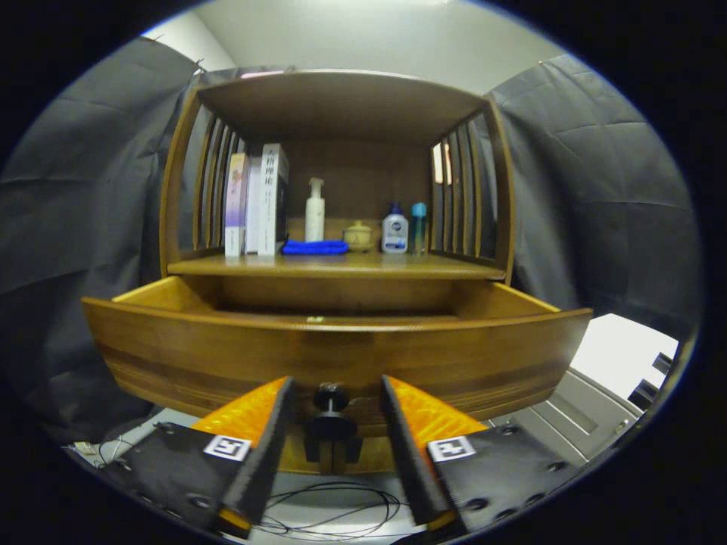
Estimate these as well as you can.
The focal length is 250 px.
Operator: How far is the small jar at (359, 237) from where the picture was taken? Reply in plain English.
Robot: The range from the camera to the small jar at (359, 237) is 571 millimeters.
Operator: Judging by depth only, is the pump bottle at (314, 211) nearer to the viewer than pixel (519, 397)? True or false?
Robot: false
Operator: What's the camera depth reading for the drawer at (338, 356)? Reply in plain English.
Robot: The drawer at (338, 356) has a depth from the camera of 152 millimeters.
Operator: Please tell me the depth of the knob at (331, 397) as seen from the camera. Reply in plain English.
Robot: From the lens, the knob at (331, 397) is about 148 millimeters away.
